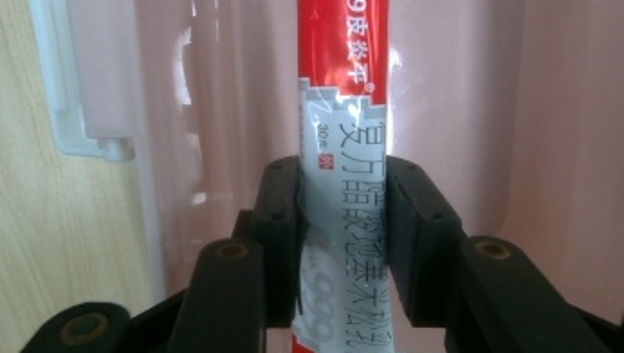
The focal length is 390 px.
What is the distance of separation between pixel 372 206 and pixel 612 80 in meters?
0.127

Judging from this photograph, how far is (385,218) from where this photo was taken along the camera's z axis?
0.279 ft

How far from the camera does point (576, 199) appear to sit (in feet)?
0.557

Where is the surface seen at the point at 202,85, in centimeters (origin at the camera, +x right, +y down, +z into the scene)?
(-5.4, -4.5, 19.0)

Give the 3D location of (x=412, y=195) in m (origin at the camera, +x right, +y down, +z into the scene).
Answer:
(0.020, 0.004, 0.077)

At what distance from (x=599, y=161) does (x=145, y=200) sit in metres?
0.207

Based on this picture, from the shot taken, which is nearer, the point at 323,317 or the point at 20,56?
the point at 323,317

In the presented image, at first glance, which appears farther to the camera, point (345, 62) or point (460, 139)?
point (460, 139)

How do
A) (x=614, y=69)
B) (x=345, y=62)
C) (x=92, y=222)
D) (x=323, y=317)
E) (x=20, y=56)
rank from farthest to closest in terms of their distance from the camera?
(x=92, y=222)
(x=20, y=56)
(x=614, y=69)
(x=323, y=317)
(x=345, y=62)

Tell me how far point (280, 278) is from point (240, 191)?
0.141 m

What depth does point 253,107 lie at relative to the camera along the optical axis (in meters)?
0.193

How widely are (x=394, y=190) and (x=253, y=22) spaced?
0.132 metres

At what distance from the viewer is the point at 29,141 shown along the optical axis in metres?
0.189

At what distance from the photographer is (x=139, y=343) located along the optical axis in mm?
61

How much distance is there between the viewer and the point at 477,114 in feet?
0.663

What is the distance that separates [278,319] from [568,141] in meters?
0.159

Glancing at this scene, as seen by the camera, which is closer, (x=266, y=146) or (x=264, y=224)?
(x=264, y=224)

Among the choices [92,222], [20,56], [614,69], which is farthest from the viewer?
[92,222]

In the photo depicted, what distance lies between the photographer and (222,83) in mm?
190

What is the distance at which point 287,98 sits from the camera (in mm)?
192

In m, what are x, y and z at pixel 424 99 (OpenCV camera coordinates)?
(0.057, -0.039, 0.198)

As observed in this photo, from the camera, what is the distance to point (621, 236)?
0.150 meters

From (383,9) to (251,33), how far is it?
12.7cm
